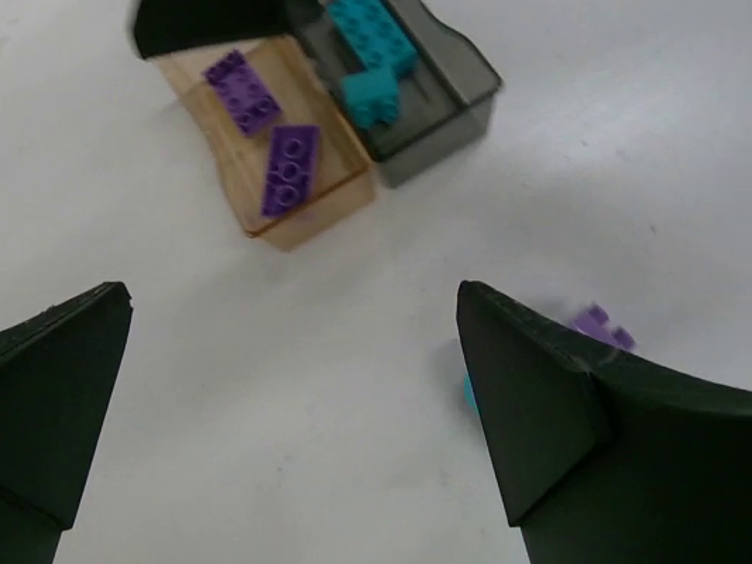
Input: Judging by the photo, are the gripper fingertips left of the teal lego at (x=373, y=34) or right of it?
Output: left
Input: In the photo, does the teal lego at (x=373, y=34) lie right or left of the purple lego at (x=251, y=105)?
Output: right
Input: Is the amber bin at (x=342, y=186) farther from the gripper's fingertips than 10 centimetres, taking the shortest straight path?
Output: yes
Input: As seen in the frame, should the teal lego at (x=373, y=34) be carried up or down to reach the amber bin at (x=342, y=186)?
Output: down
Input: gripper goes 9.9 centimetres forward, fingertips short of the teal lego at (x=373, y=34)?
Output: yes
